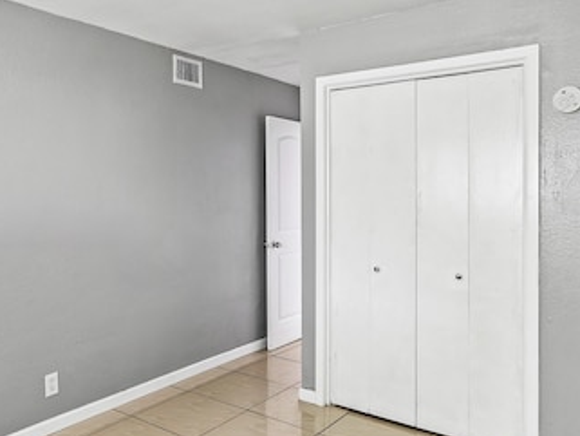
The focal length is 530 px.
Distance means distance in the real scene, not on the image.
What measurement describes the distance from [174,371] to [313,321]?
3.54 feet

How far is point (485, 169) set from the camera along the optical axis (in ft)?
9.36

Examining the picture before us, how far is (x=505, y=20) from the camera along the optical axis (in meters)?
2.74

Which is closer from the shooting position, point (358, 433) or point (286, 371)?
point (358, 433)

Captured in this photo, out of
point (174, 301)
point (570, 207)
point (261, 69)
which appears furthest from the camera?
point (261, 69)

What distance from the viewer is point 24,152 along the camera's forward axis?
106 inches

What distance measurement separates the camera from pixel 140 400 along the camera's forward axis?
336cm

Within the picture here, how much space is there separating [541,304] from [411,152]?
1017mm

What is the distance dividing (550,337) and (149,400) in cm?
235

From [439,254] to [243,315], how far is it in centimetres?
189

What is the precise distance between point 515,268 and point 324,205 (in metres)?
1.12

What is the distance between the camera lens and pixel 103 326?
315 cm

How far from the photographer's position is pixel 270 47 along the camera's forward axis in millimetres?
3670

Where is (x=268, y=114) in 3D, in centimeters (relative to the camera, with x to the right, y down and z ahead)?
(-21, -90, 457)

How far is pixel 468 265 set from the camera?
2917 millimetres

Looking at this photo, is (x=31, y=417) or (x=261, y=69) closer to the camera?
(x=31, y=417)

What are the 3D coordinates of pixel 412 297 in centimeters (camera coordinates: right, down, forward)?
(68, 45, 309)

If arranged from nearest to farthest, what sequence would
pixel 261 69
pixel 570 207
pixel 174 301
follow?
pixel 570 207, pixel 174 301, pixel 261 69

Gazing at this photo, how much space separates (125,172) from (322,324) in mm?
1586

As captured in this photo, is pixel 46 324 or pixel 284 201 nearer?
pixel 46 324

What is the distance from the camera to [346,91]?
3.25m

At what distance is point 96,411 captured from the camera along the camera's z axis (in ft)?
10.2

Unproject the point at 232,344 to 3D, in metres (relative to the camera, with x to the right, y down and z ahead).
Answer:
(-0.48, 1.02, 4.21)
